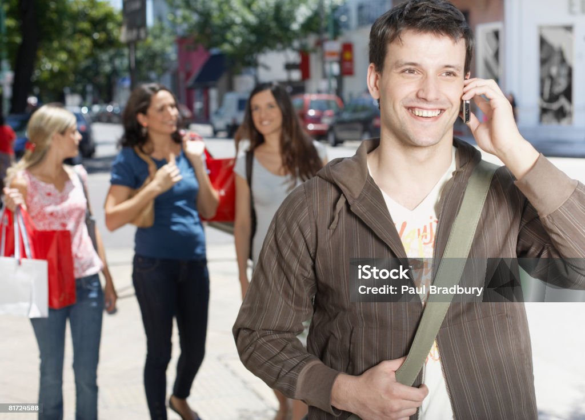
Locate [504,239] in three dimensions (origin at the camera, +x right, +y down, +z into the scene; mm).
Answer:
(484, 66, 1876)

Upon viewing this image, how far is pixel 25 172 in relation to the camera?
155 inches

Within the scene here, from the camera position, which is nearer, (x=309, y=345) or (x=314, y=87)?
(x=309, y=345)

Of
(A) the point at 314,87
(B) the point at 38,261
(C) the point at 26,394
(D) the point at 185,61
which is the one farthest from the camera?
(D) the point at 185,61

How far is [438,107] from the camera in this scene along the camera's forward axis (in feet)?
6.26

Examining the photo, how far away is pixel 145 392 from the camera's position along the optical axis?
167 inches

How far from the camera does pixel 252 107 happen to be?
458 cm

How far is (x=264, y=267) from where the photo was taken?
1.98 metres

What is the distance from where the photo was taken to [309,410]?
2.03 m

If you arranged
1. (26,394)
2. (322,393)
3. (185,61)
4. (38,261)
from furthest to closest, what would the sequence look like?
(185,61) → (26,394) → (38,261) → (322,393)

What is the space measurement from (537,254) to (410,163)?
368 millimetres

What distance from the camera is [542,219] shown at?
1.79 meters

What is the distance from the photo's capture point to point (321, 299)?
198 cm

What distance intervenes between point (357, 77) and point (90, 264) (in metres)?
35.4

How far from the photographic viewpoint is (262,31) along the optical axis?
4172cm

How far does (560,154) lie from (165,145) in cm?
206

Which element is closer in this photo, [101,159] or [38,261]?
[38,261]

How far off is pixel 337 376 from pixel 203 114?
58952 mm

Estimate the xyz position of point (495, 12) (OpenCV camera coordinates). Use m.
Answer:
(4.82, -4.71, 19.58)

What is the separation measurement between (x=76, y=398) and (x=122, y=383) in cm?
140

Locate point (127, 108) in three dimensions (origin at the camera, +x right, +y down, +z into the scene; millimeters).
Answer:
(-875, -537, 4363)

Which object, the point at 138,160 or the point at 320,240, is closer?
the point at 320,240

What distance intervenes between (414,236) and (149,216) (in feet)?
7.98
